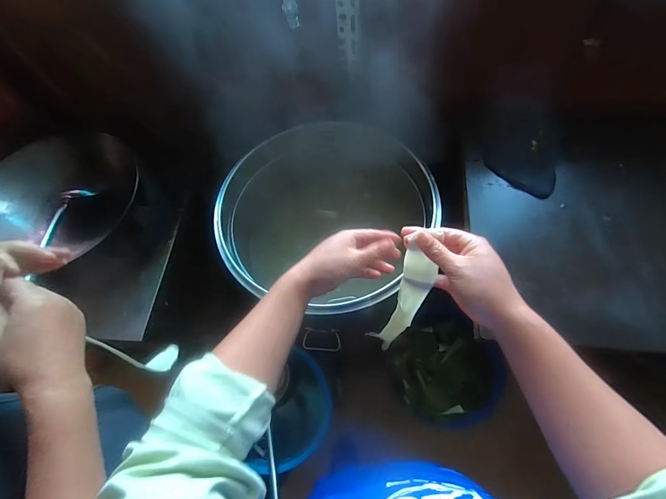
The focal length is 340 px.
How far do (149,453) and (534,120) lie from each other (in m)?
0.893

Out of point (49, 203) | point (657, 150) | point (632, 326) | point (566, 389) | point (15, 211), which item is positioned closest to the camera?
point (566, 389)

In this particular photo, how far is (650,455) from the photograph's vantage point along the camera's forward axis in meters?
0.261

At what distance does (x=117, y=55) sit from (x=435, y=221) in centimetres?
81.8

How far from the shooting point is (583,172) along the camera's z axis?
0.723m

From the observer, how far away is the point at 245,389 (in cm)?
32.4

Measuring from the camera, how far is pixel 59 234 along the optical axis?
2.567 feet

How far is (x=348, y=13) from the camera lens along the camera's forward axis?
2.283 ft

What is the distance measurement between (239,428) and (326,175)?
771 millimetres

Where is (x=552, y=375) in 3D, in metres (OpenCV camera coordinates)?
(0.198, 0.114, 0.302)

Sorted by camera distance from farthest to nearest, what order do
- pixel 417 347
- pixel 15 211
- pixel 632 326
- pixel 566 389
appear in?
pixel 417 347
pixel 15 211
pixel 632 326
pixel 566 389

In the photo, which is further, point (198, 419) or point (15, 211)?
point (15, 211)

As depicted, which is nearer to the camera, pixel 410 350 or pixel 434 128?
pixel 434 128

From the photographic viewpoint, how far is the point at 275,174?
932 mm

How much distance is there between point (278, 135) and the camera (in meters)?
0.894

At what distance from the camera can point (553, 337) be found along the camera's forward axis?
304mm

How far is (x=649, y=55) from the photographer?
658 millimetres

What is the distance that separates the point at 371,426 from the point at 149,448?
3.628 feet

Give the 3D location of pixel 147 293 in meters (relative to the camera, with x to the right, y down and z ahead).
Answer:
(-0.445, 0.106, 0.837)

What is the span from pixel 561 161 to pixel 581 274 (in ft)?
0.840

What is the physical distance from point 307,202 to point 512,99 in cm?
57.1

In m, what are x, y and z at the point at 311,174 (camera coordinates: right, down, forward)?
(-0.061, -0.213, 0.976)

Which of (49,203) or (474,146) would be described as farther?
(49,203)
